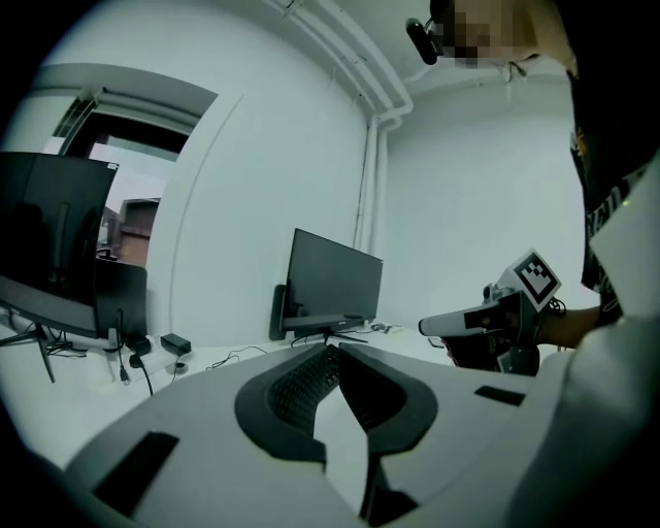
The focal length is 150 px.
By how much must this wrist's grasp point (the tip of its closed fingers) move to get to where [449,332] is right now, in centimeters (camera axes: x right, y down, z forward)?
(13.6, 3.0, 4.9)

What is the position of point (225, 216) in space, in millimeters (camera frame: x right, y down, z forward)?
(-429, -199, 537)

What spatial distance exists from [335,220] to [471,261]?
1.000 m

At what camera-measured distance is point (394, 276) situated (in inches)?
48.29

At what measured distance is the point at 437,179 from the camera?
106.9 cm

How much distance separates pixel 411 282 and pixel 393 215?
0.599 m

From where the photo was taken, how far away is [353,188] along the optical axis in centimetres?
112.3

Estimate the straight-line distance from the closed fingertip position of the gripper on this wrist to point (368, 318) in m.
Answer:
0.825

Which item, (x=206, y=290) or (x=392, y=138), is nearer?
(x=206, y=290)

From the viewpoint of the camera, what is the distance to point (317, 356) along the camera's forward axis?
95 mm

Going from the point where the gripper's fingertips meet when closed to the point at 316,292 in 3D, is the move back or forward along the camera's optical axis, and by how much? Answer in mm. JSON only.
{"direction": "forward", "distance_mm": 495}

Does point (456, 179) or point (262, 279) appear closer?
point (262, 279)

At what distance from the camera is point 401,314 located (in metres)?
1.157

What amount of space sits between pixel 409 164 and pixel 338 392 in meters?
1.720

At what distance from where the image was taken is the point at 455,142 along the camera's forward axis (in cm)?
96.0

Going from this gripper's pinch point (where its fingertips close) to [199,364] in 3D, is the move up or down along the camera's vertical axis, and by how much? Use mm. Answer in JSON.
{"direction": "down", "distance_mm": 239}

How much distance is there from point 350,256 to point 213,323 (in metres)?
0.658

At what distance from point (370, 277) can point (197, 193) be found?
2.953ft

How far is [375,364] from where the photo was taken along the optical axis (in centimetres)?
7.7

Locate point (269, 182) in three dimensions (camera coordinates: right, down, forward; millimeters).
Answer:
(-299, -398, 661)

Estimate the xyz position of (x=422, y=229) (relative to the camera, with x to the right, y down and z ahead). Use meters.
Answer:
(0.712, -0.289, 1.128)

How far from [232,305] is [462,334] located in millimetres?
719

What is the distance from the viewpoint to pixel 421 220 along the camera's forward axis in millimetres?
1139

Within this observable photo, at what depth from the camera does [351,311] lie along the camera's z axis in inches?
29.80

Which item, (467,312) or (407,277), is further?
(407,277)

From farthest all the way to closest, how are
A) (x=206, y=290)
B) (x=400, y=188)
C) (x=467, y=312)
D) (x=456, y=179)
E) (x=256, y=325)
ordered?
(x=400, y=188) > (x=456, y=179) > (x=256, y=325) > (x=206, y=290) > (x=467, y=312)

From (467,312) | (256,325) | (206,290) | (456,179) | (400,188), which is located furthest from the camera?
(400,188)
